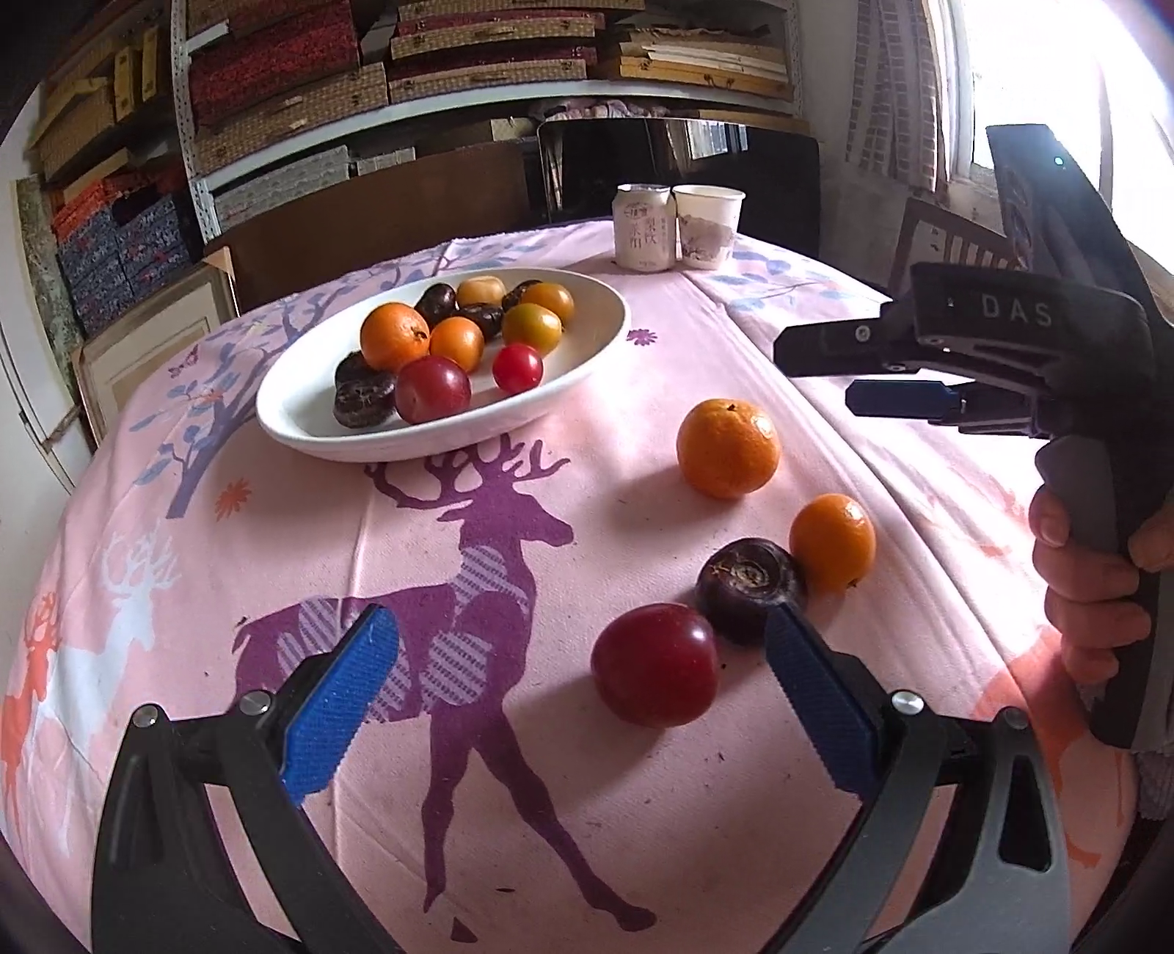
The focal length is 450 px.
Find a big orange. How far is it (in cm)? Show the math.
Position in the image: (727, 442)
Edge pixels: (728, 399), (728, 498)
Size in the image = 498 - 399 = 99 px
Actual size ≈ 4.2 cm
Depth = focal length × actual size / size in the image = 450 × 4.2 / 99 = 19.1 cm
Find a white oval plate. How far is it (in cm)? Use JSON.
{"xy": [295, 398], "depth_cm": 26.0}
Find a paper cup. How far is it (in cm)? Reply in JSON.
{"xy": [706, 213], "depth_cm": 37.0}
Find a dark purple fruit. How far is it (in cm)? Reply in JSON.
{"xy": [752, 577], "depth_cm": 14.5}
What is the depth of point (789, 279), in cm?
37.7
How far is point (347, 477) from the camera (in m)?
0.223
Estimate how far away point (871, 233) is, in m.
1.099
